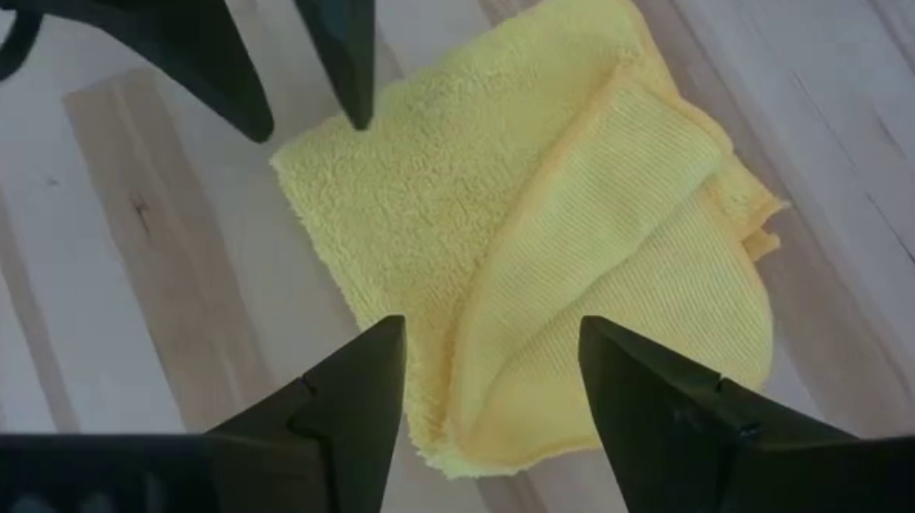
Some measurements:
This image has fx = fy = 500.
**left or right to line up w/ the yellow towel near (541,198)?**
Right.

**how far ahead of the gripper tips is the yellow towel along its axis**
0.083 metres.

